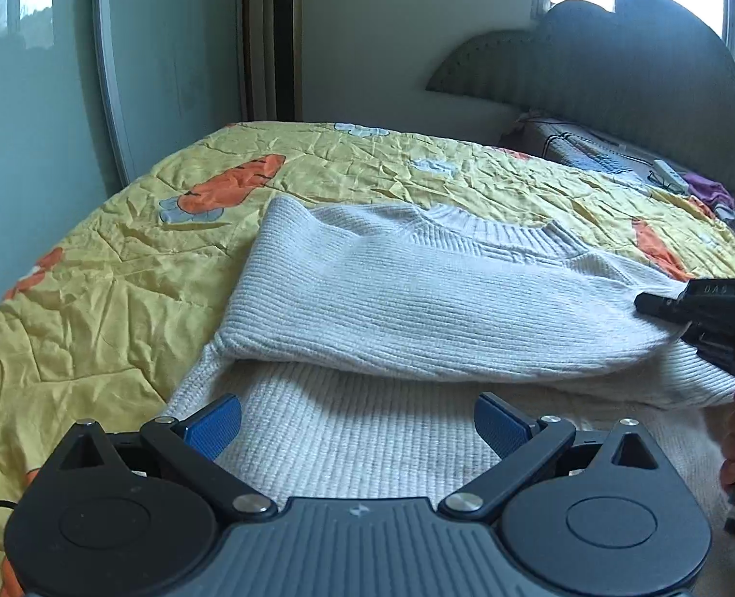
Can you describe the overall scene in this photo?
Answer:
A pale ribbed knit garment lies partly folded on a bed with a patterned cover, with a dark gripper in the foreground and part of another at the right edge. Behind the bed are a wall, a curved headboard and some bright window light, with pale sliding panels on the left.
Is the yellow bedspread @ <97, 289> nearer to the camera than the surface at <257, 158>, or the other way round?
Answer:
yellow bedspread @ <97, 289>
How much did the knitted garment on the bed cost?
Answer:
The photo can't tell us that.
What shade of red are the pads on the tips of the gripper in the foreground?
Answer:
The pads on the gripper tips are blue, not red.
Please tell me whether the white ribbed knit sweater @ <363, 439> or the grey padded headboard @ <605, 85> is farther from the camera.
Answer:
grey padded headboard
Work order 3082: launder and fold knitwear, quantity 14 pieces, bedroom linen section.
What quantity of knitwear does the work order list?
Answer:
14 pieces
